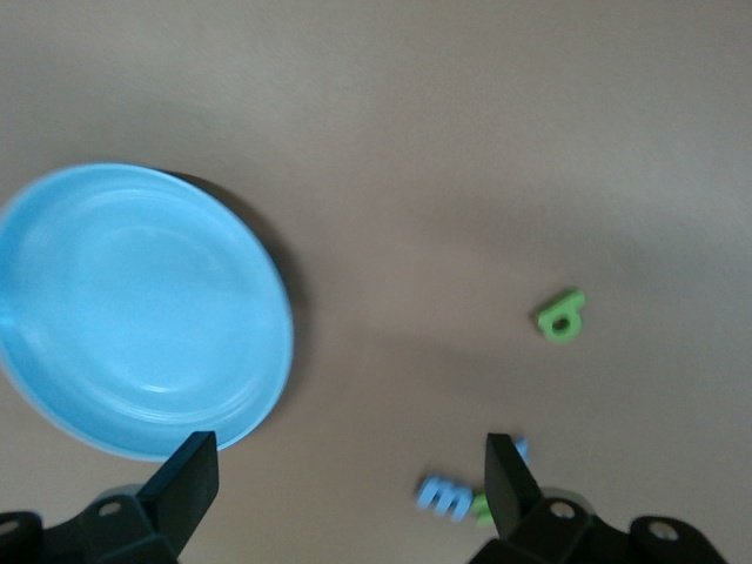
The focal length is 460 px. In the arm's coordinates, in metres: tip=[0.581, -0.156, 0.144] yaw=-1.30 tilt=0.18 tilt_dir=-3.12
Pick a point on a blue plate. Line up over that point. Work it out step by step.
Blue plate: at (129, 306)
Spot straight below the gripper: (373, 324)
Offset right in the image ≈ -0.163 m
Offset up in the image ≈ 0.015 m
Image right, in the arm's axes = (cos(yaw), sin(yaw)) = (cos(-1.30), sin(-1.30)) = (0.267, -0.964)
Image up, in the arm's axes = (-sin(yaw), cos(yaw)) = (0.964, 0.267)
Move = offset right × image right + offset up × image up = -0.163 × (0.267, -0.964) + 0.015 × (0.964, 0.267) = (-0.029, 0.161) m
Target = tip + move = (0.581, -0.156) + (-0.029, 0.161) = (0.552, 0.005) m
Distance to move = √((-0.029)² + 0.161²) = 0.164 m
Lined up before moving (within 0.02 m)? 0.164 ≥ 0.02, so no
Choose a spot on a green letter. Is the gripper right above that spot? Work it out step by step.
Green letter: at (562, 315)
Spot straight below the gripper: (373, 324)
Offset right in the image ≈ 0.120 m
Offset up in the image ≈ 0.008 m
Image right, in the arm's axes = (cos(yaw), sin(yaw)) = (cos(-1.30), sin(-1.30)) = (0.267, -0.964)
Image up, in the arm's axes = (-sin(yaw), cos(yaw)) = (0.964, 0.267)
Move = offset right × image right + offset up × image up = 0.120 × (0.267, -0.964) + 0.008 × (0.964, 0.267) = (0.040, -0.114) m
Target = tip + move = (0.581, -0.156) + (0.040, -0.114) = (0.621, -0.270) m
Distance to move = √(0.040² + (-0.114)²) = 0.121 m
Lined up (within 0.02 m)? 0.121 ≥ 0.02, so no
